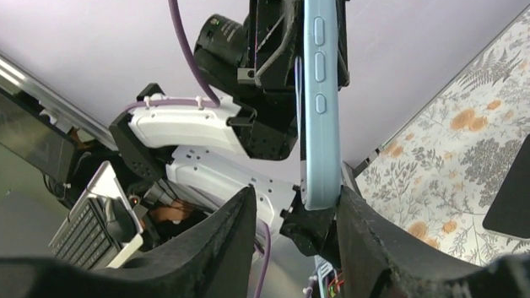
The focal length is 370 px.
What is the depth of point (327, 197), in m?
0.129
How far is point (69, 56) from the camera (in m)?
0.762
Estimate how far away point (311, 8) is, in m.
0.137
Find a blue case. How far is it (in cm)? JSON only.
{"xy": [321, 170], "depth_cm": 12.7}
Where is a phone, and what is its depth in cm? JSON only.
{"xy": [526, 201], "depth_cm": 40.8}
